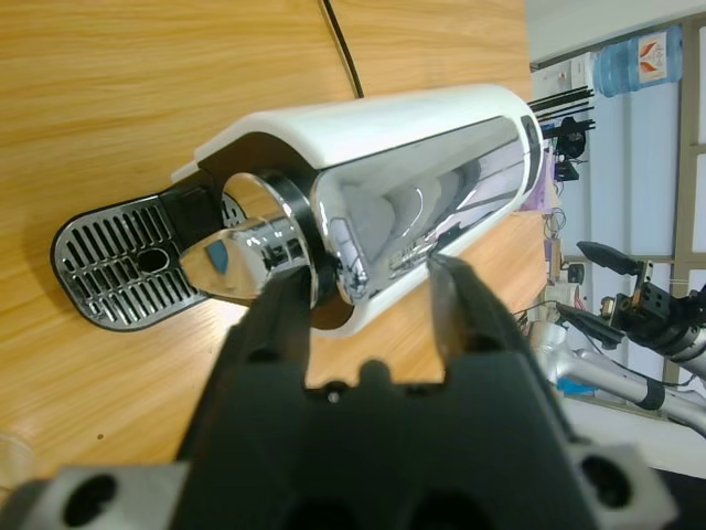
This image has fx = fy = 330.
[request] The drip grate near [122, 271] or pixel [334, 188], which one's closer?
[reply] Pixel [334, 188], it seems.
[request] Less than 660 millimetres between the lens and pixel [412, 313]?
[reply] yes
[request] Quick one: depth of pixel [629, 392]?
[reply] The depth is 51.8 centimetres.
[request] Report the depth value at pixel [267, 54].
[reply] About 30.7 centimetres from the camera.
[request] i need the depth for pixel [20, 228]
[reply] Looks like 20.0 centimetres.
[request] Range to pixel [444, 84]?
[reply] That's 51.6 centimetres.
